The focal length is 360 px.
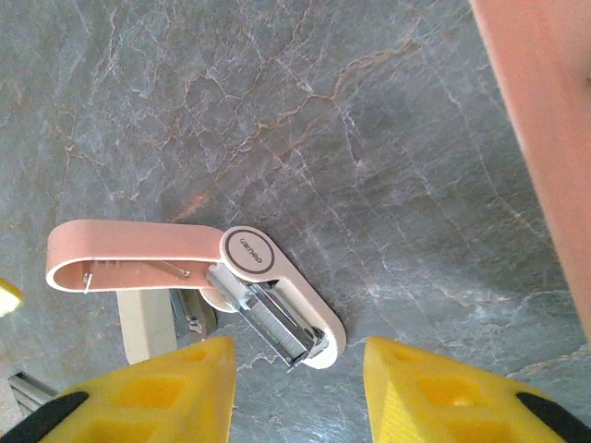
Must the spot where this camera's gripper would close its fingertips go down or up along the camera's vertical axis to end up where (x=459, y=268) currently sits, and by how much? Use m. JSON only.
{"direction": "up", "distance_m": 0.020}

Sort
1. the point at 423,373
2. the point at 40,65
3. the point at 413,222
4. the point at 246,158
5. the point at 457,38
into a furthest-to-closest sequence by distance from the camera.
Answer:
the point at 40,65 → the point at 246,158 → the point at 413,222 → the point at 457,38 → the point at 423,373

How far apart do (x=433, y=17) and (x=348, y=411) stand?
0.494ft

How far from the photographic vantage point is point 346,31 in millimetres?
109

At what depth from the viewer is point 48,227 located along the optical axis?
0.983ft

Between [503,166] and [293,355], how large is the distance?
10.1cm

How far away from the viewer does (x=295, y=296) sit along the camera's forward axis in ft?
0.473

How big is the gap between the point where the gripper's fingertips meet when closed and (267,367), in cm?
9.7

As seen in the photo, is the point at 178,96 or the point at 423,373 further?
the point at 178,96

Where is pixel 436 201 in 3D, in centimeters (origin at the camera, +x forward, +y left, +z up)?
(10.8, -4.1, 0.5)

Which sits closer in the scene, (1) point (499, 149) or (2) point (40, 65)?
(1) point (499, 149)

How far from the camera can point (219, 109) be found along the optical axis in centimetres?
14.9

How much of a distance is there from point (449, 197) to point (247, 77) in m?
0.084

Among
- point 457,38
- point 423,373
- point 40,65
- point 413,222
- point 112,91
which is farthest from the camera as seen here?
point 40,65

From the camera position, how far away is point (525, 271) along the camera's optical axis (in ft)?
0.326

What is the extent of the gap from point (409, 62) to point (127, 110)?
14.8 centimetres

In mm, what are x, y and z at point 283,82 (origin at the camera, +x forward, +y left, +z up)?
(128, 6, 48)

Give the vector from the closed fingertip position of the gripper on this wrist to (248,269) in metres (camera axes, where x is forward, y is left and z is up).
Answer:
(0.043, 0.019, 0.016)

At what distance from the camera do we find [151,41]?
0.527ft

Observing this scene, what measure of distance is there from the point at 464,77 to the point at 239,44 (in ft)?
0.267

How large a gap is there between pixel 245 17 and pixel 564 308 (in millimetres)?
137

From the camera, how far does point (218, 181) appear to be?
162 millimetres

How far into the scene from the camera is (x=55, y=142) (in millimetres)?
247

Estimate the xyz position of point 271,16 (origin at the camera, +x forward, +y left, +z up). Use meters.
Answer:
(0.122, 0.009, 0.069)

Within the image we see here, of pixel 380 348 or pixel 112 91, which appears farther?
pixel 112 91

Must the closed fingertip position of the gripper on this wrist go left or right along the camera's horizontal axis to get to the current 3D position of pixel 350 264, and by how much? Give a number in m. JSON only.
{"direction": "right", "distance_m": 0.018}

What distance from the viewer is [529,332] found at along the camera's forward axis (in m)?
0.104
